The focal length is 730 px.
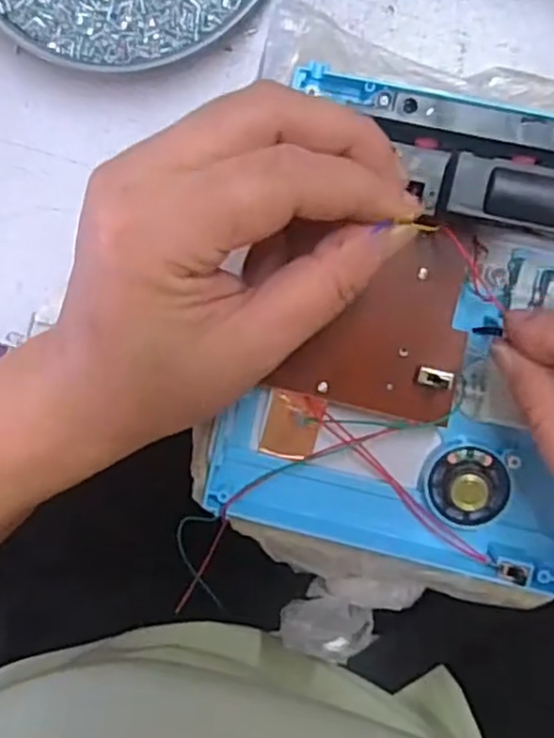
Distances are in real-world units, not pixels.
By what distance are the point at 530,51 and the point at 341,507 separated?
0.627 ft

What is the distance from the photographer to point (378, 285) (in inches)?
10.21

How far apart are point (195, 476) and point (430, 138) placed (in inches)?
5.80

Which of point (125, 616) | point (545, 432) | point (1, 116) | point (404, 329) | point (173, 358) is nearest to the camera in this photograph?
point (173, 358)

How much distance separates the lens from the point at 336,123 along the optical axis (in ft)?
0.645

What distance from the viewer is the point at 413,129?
0.793 feet

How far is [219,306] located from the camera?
0.666ft

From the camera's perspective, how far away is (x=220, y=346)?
0.665 ft

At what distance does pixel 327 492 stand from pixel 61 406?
10.6cm

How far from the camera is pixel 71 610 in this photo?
1.230 feet

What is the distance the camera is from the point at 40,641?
1.219ft

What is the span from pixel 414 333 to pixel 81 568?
0.223 metres

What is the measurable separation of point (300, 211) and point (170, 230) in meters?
0.035

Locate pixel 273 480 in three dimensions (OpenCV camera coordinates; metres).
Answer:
(-0.002, 0.041, 0.276)

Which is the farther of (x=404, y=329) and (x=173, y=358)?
(x=404, y=329)

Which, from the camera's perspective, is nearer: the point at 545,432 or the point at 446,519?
the point at 545,432

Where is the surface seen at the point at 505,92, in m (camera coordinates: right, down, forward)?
(0.081, -0.098, 0.251)

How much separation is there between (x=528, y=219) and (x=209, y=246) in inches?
4.01

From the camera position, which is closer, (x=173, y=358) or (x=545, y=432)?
(x=173, y=358)

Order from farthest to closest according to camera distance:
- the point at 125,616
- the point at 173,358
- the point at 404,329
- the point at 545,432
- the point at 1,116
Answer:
the point at 125,616 > the point at 1,116 > the point at 404,329 > the point at 545,432 > the point at 173,358

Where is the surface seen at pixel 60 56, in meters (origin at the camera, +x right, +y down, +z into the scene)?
(-0.086, -0.124, 0.275)

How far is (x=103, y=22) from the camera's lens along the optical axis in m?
0.273

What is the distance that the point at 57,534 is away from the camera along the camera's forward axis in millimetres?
390
